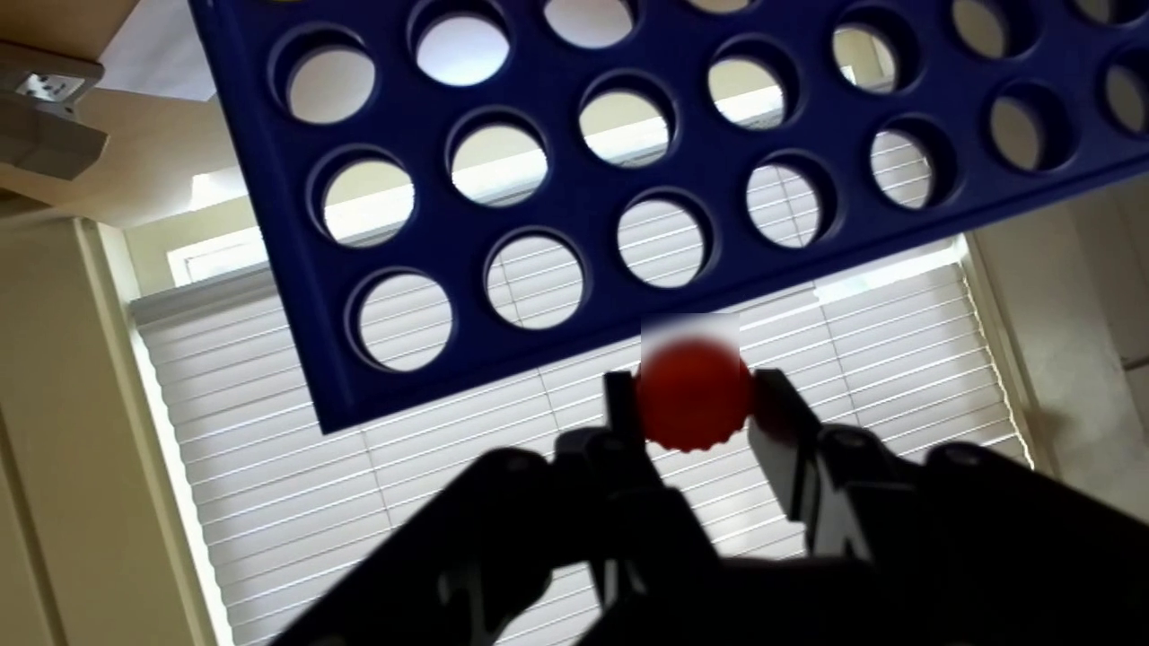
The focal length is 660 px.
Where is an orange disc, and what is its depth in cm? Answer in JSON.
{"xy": [692, 379], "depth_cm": 15.4}
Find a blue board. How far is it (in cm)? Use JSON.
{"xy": [261, 34], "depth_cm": 16.1}
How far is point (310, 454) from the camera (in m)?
0.671
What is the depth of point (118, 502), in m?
0.632
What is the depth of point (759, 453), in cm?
15.9
